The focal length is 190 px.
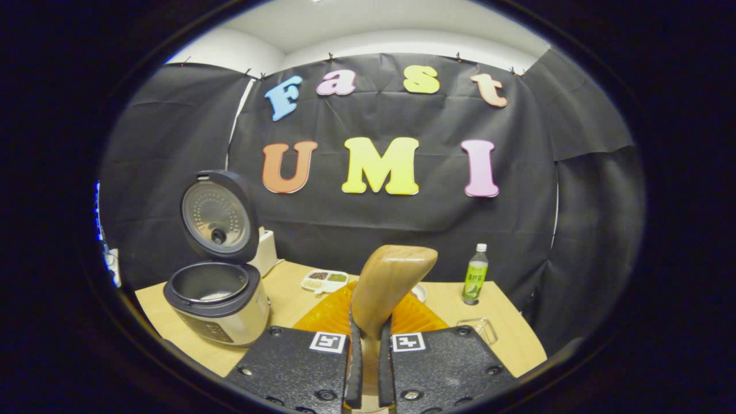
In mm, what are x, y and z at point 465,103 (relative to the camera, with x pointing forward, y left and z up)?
(705, -509, 643)

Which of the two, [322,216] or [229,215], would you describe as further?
[322,216]

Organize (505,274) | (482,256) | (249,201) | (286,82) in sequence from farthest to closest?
(286,82), (505,274), (482,256), (249,201)

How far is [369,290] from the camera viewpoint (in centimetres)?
8.3

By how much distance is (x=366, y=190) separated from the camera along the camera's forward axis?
83.3cm

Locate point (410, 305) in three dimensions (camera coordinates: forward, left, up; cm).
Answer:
(10.1, -2.7, -6.8)

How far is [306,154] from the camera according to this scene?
0.811 metres

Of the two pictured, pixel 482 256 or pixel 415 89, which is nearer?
pixel 482 256

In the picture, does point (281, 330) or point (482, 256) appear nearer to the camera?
point (281, 330)

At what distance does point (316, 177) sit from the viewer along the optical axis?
0.809 meters

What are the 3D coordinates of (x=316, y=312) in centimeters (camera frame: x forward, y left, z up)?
(9.1, 3.1, -6.8)

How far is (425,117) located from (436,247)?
0.705 m

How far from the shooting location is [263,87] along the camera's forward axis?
72.4 cm

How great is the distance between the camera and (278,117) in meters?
0.759

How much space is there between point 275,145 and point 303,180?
0.859 ft

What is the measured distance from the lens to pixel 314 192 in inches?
31.89

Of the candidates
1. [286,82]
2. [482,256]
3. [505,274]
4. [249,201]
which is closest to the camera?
[249,201]

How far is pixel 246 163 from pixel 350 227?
2.092 feet

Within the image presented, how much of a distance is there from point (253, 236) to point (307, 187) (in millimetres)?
485

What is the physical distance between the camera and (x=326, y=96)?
80.3 centimetres

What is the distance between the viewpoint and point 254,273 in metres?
0.345

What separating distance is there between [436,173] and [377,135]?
0.342 metres

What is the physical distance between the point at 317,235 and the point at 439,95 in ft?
3.340
